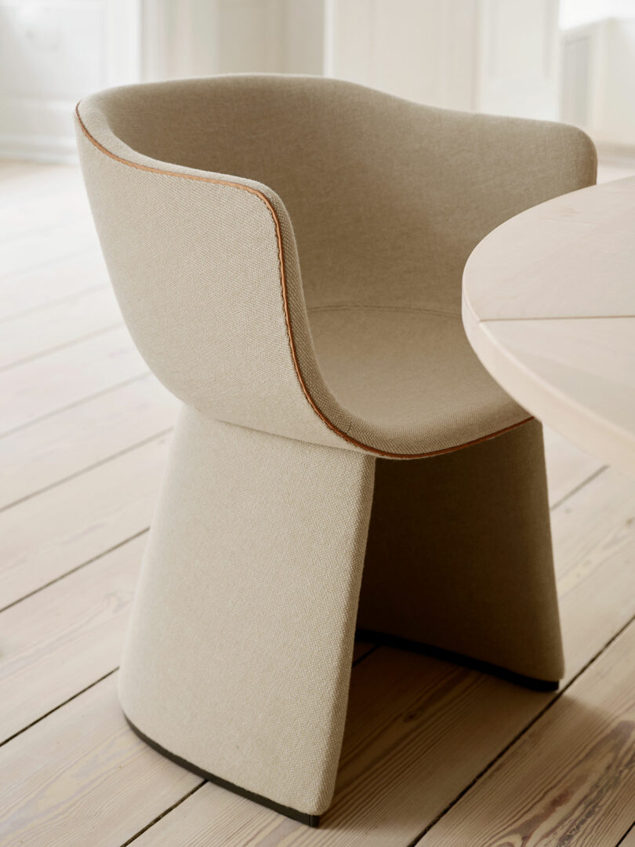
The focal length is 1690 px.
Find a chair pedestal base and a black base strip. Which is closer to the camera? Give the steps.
Chair pedestal base: pixel (302, 591), depth: about 168.3 cm
Black base strip: pixel (456, 659), depth: about 199.2 cm
Depths: 168.3 < 199.2
Answer: chair pedestal base
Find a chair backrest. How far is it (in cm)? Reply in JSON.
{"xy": [288, 214], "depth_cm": 185.9}
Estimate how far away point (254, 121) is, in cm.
194.5
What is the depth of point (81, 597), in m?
2.11
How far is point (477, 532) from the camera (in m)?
1.91
